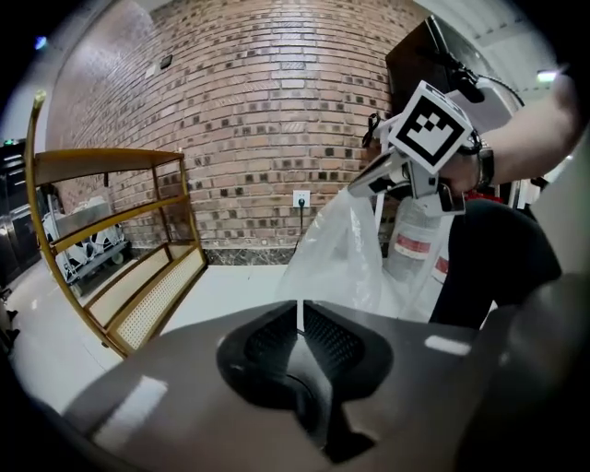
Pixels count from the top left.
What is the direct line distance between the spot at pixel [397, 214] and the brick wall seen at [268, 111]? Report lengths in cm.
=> 82.0 cm
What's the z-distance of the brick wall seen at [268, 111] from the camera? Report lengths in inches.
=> 20.8 in
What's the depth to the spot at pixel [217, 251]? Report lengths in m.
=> 0.771 m
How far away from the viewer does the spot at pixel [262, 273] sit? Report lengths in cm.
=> 74.7 cm
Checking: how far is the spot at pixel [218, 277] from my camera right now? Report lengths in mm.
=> 692 mm
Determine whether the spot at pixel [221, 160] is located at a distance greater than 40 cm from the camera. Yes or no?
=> yes
